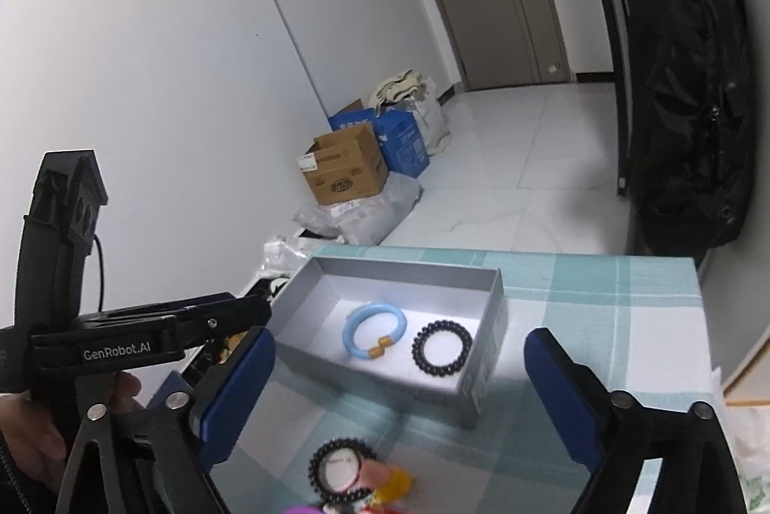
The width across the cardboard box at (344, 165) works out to eleven inches.
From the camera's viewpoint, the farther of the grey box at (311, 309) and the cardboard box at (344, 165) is the cardboard box.
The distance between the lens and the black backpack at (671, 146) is eleven inches.
